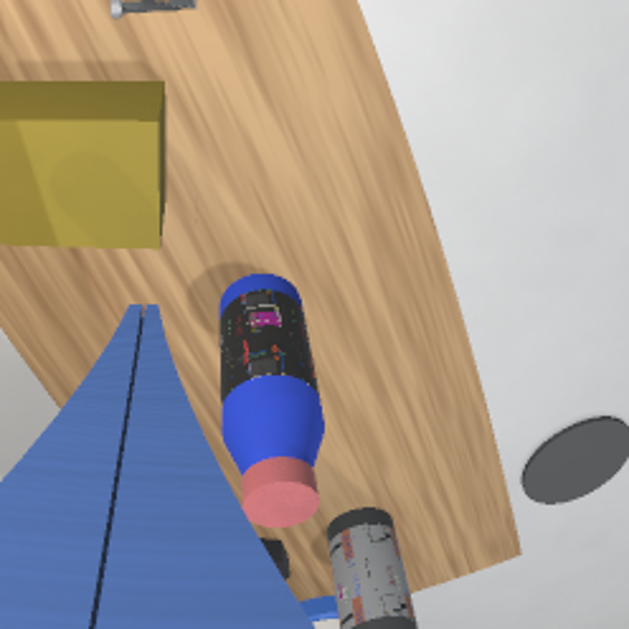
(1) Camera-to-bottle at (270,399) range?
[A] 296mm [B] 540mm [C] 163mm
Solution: [A] 296mm
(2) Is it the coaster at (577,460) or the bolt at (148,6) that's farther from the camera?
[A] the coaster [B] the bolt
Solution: [A] the coaster
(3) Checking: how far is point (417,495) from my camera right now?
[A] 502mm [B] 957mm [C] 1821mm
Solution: [A] 502mm
